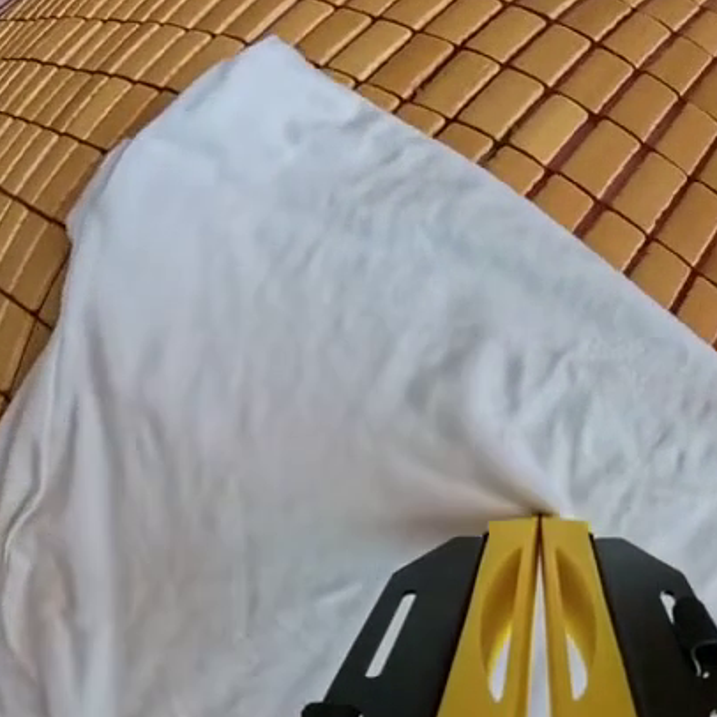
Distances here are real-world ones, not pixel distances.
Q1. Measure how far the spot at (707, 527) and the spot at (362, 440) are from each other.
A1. about 114 mm

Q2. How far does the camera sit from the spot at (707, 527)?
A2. about 121 mm

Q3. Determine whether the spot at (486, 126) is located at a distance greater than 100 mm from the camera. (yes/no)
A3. yes

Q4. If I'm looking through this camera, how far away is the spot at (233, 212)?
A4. about 181 mm

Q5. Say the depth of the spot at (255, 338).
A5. about 167 mm

